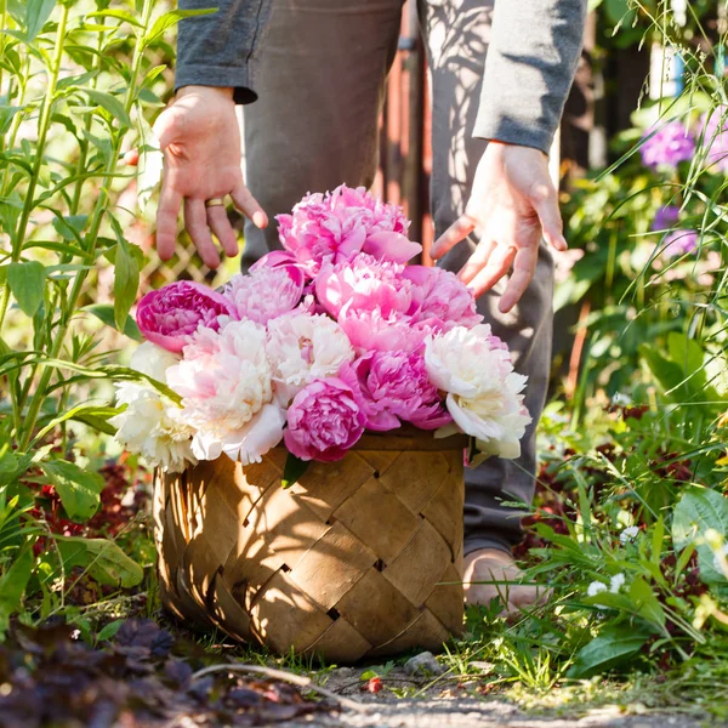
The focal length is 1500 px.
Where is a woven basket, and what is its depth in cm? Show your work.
Position in the image: (319, 549)
Edge pixels: (159, 556), (460, 541)
Size in the image = √((460 − 159)² + (556 − 541)²) = 301 px
True size ≈ 30.4 cm
Distance = focal length × true size / size in the image = 1500 × 30.4 / 301 = 151.5 cm
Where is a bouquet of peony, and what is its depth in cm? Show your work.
Position in the image: (317, 350)
Edge pixels: (120, 386), (488, 328)
Size in the image = √((488 − 120)² + (386 − 328)²) = 373 px
True size ≈ 37.5 cm
Distance = focal length × true size / size in the image = 1500 × 37.5 / 373 = 150.8 cm
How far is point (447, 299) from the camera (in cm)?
160.0
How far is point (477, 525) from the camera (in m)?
1.871
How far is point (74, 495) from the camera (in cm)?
151.3
